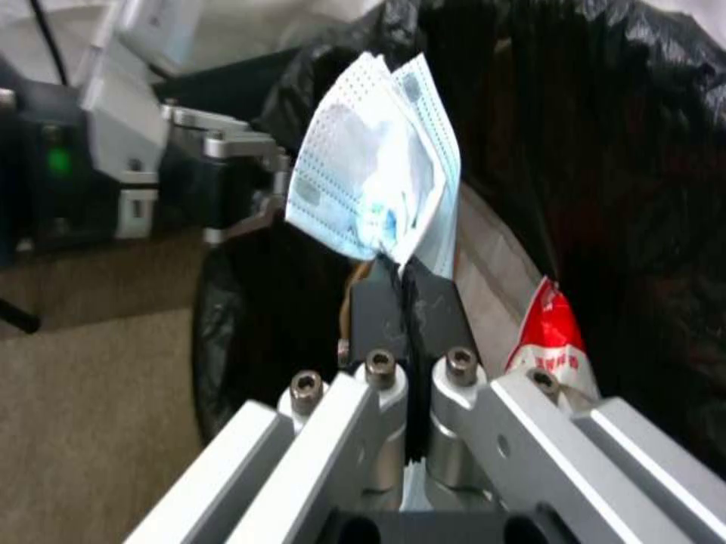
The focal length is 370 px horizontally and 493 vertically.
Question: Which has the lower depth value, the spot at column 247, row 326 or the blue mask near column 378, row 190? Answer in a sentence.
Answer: Depth-wise, of the spot at column 247, row 326 and the blue mask near column 378, row 190, the nearer is the blue mask near column 378, row 190.

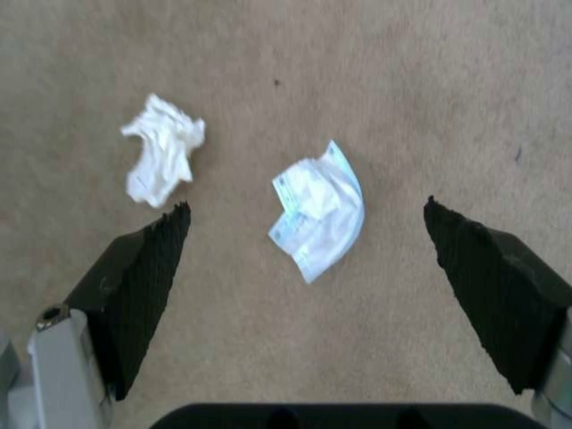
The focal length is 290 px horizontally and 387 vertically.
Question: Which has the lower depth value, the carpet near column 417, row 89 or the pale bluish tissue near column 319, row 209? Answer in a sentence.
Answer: Depth-wise, of the carpet near column 417, row 89 and the pale bluish tissue near column 319, row 209, the nearer is the pale bluish tissue.

